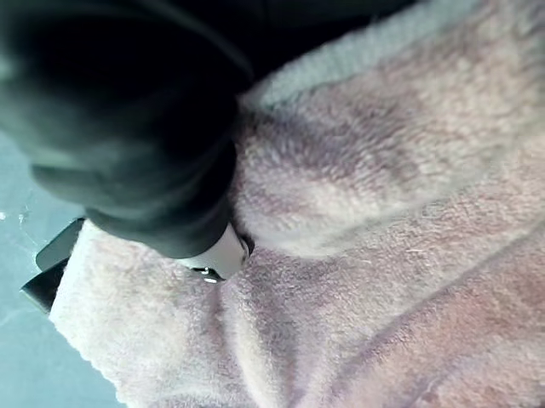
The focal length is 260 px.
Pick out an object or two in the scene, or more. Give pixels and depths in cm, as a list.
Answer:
- towel [383, 213]: 9.3 cm

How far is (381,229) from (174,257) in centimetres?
7.7

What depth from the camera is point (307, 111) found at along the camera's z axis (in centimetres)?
8.6

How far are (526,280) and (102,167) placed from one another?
0.157 metres

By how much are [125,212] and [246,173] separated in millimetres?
43

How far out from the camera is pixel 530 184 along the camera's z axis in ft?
0.295

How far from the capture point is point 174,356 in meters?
0.122

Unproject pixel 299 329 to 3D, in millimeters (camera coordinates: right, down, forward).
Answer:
(16, 54, 118)

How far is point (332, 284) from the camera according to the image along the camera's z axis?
10.6 centimetres

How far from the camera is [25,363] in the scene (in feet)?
0.807

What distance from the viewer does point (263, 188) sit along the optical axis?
0.094 metres

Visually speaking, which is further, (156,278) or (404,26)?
(156,278)

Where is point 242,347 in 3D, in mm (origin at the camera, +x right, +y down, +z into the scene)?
(-10, 64, 120)

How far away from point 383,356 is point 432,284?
4.0cm

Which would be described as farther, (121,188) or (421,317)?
(421,317)

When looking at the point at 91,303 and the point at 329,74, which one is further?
the point at 91,303

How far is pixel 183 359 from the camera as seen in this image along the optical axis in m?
0.122

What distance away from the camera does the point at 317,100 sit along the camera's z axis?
85mm
